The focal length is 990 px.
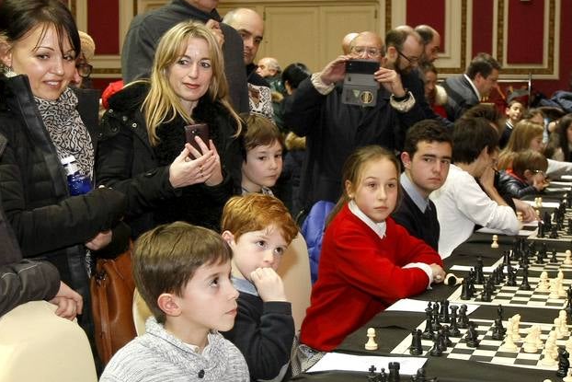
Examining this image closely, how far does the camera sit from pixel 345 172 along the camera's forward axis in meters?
3.40

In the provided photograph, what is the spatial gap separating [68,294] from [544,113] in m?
6.69

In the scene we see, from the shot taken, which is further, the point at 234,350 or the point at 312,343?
the point at 312,343

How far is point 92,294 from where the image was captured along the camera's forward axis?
2783 mm

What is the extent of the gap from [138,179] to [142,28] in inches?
38.5

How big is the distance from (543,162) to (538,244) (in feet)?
7.22

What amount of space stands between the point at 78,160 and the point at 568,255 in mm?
1800

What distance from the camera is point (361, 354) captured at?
7.83 feet

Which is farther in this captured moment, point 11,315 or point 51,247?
point 51,247

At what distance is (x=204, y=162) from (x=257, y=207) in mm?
353

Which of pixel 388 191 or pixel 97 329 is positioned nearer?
pixel 97 329

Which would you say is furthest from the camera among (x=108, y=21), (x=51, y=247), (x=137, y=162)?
(x=108, y=21)

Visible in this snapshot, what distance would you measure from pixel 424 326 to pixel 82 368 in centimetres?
98

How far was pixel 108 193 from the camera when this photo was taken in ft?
9.08

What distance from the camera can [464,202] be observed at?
14.0ft

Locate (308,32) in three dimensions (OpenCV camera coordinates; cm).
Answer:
(24, -170, 1061)

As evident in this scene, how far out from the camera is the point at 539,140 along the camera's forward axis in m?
6.18

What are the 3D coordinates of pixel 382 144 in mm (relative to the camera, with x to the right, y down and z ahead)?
(454, -221, 4639)

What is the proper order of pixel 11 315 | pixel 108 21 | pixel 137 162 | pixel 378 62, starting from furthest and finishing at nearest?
pixel 108 21
pixel 378 62
pixel 137 162
pixel 11 315

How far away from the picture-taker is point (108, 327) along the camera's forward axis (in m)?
2.70

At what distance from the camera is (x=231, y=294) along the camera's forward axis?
208 cm

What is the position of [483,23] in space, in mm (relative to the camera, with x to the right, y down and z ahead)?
(2000, -1697, 9926)

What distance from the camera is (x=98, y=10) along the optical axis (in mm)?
11316
